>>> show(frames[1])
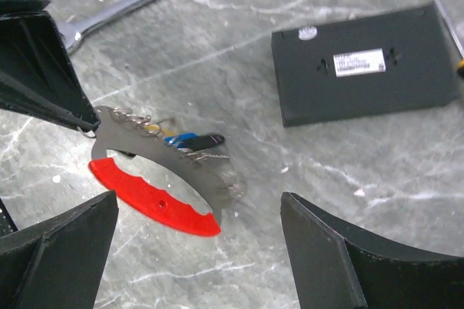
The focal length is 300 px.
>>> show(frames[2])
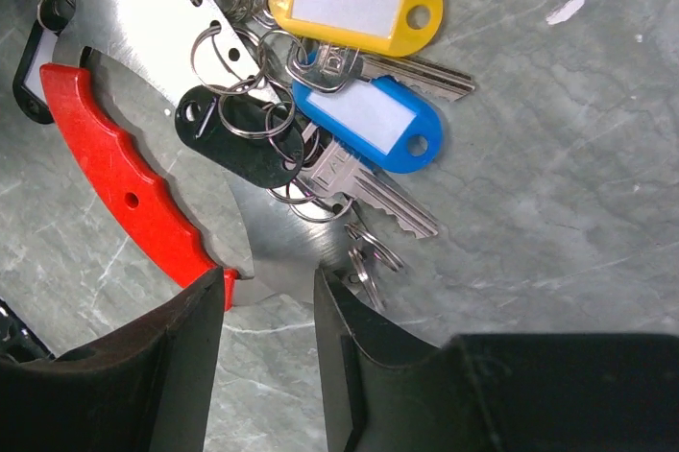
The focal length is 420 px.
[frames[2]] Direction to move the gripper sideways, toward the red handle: left.
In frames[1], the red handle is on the left.
